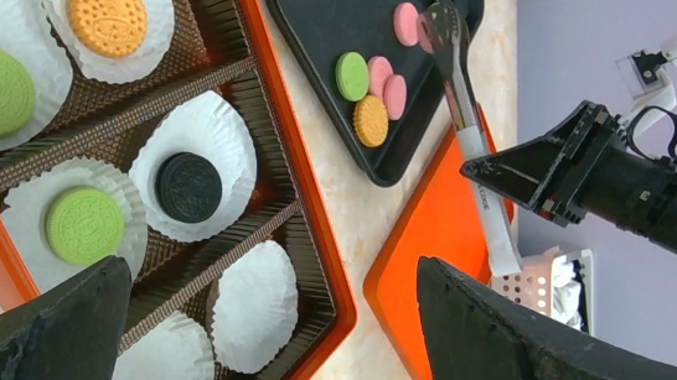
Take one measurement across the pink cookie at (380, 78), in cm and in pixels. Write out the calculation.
True span ≈ 4.0 cm
Endpoints: (379, 56), (382, 96)
Apparent span = √((382 - 379)² + (96 - 56)²) = 40 px
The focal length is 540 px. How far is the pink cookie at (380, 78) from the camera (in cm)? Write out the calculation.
Distance = focal length · true span / apparent span = 540 · 4.0 / 40 = 54.0 cm
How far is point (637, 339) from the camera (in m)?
0.79
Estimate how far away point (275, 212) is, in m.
0.37
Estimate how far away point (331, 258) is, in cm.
39.6
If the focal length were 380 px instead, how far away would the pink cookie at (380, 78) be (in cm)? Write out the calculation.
Distance = focal length · true span / apparent span = 380 · 4.0 / 40 = 38.0 cm
